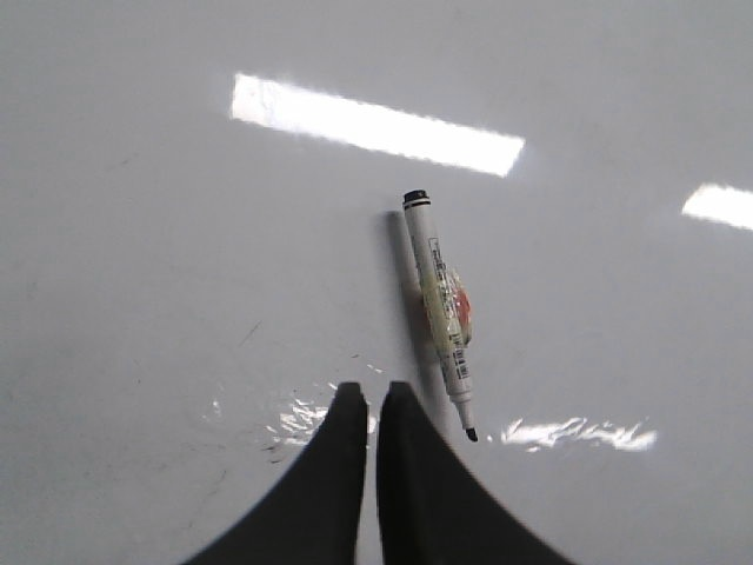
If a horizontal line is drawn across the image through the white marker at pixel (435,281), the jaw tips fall below it.
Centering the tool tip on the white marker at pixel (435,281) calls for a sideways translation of 3 cm to the right.
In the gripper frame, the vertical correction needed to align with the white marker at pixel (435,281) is 5 cm down.
